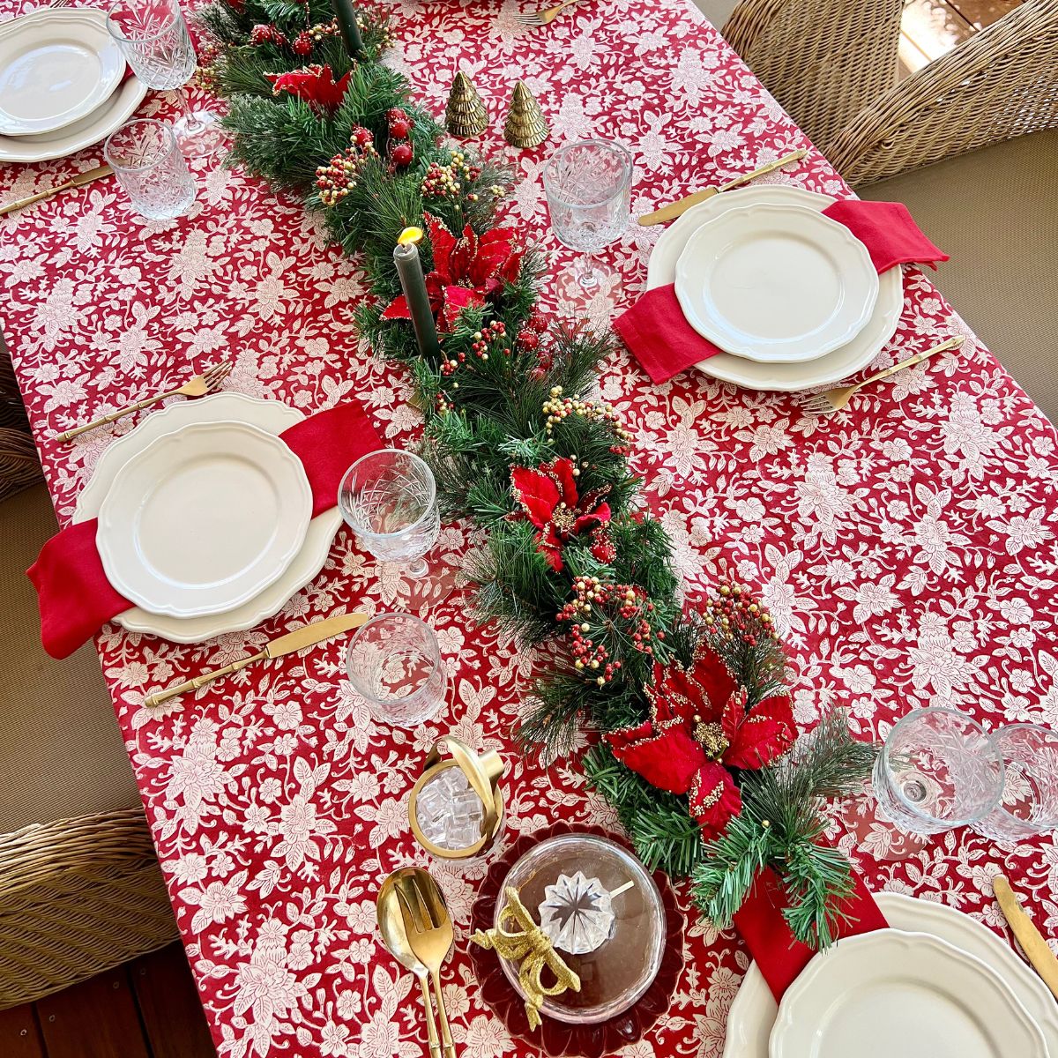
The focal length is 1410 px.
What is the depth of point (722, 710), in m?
1.30
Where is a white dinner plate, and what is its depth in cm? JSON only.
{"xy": [271, 592], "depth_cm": 141.8}
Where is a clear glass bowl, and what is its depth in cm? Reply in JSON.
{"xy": [626, 933], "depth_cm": 123.7}
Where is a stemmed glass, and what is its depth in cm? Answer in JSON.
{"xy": [588, 212], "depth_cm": 153.5}
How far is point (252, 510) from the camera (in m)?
1.47
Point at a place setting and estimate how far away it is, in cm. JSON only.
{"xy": [774, 286], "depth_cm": 155.3}
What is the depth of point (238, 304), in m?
1.63
